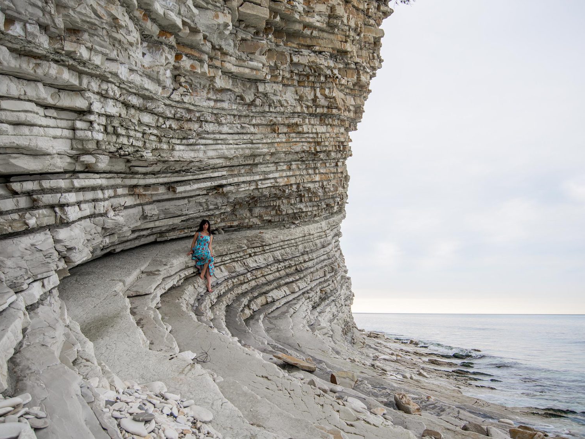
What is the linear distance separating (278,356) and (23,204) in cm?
389

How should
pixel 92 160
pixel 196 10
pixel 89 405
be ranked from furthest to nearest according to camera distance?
pixel 196 10 > pixel 92 160 > pixel 89 405

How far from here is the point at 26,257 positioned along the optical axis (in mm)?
4020

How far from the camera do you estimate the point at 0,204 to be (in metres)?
3.90

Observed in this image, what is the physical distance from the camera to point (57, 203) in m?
4.59

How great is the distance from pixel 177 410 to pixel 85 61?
4.03m

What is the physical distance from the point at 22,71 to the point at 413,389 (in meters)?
7.80

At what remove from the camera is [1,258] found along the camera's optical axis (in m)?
3.75

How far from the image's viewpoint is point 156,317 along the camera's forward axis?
210 inches

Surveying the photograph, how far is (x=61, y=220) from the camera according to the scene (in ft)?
15.2

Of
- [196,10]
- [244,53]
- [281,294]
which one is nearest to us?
[196,10]

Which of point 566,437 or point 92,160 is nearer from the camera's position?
point 92,160

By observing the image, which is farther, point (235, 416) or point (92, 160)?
point (92, 160)

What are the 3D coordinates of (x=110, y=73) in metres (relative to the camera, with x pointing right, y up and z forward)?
(-2.40, 1.92, 4.83)

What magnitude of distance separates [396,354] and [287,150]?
9032 mm

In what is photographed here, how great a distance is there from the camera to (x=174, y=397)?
3347mm

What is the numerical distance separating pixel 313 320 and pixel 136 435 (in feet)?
26.0

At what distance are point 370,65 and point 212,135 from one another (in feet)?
21.7

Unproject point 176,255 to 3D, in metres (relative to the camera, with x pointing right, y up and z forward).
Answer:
(-2.48, -0.77, 7.87)

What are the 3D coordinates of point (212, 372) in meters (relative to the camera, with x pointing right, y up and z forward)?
(-0.91, -1.74, 4.16)

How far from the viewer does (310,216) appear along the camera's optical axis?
12037 mm

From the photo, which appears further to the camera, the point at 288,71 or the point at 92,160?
the point at 288,71

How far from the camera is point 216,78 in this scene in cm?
709
